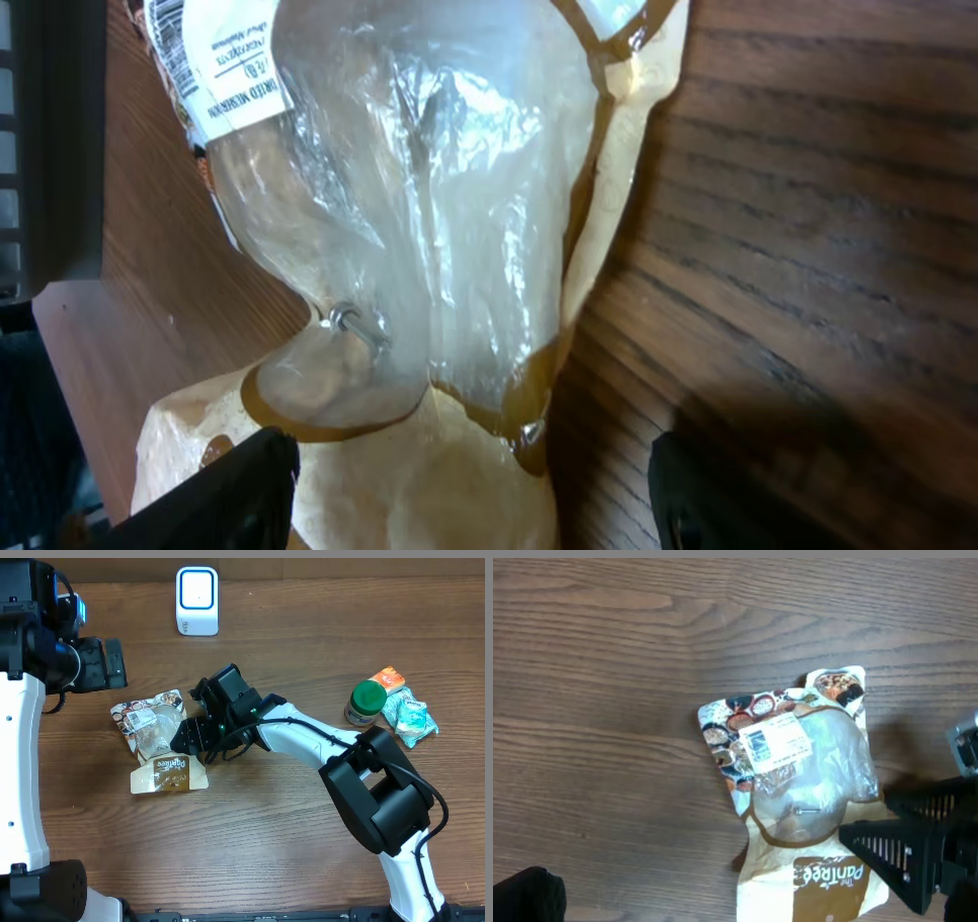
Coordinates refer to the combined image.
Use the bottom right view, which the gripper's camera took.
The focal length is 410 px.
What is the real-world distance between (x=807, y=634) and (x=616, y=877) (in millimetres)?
278

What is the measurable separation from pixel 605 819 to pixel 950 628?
0.36 metres

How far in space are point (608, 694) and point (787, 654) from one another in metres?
0.16

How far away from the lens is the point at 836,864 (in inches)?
12.69

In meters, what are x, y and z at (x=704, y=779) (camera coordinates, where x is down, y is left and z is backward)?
(0.035, 0.027, -0.366)

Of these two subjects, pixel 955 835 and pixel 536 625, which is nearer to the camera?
pixel 955 835

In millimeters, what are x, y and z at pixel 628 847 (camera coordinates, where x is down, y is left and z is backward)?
(97, 96, -369)

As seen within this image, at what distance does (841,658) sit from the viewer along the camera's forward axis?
0.36 m

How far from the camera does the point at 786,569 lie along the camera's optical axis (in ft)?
1.18

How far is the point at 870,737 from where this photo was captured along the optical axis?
0.37 metres

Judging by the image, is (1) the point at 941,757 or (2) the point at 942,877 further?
(1) the point at 941,757

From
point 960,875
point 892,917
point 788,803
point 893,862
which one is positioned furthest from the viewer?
point 892,917

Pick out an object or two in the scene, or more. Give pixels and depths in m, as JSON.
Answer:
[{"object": "white label", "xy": [773, 742], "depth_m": 0.316}]

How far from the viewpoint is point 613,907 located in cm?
37.1

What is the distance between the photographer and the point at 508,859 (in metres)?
0.37

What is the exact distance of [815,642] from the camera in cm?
36.2

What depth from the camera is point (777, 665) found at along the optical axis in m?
0.36
